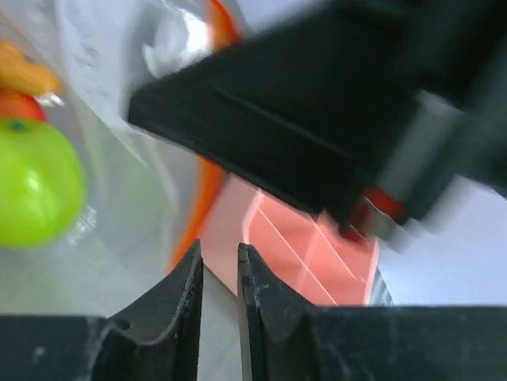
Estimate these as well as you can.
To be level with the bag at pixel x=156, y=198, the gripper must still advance 18cm.
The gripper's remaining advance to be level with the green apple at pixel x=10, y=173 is 7cm.
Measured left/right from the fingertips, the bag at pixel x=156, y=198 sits 7cm to the left.
